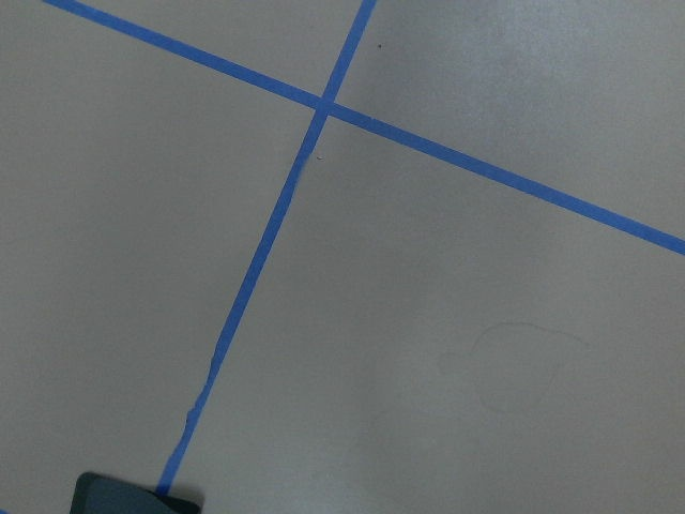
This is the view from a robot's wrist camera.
In camera coordinates, point (597, 163) has a depth of 35.9 cm.
Looking through the camera, point (11, 265) is about 39.5 cm away.
Measured point to point, point (11, 265) and point (597, 163) are 46.0 cm apart.
